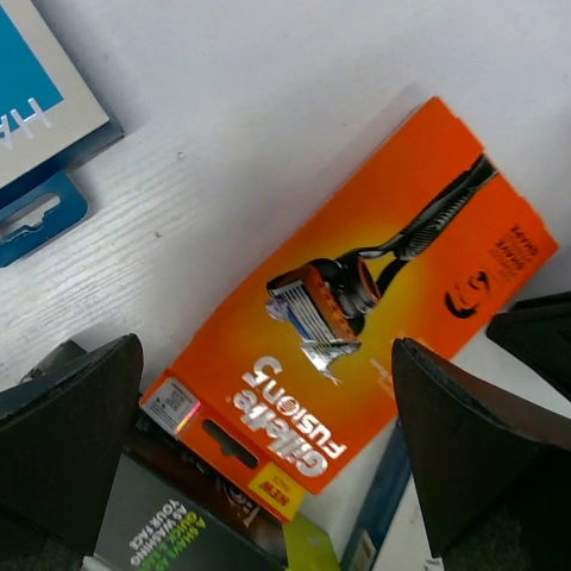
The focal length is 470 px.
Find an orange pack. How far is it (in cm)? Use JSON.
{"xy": [277, 393], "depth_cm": 22.1}
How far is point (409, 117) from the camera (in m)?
0.231
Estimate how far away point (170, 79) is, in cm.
21.5
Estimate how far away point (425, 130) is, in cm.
21.0
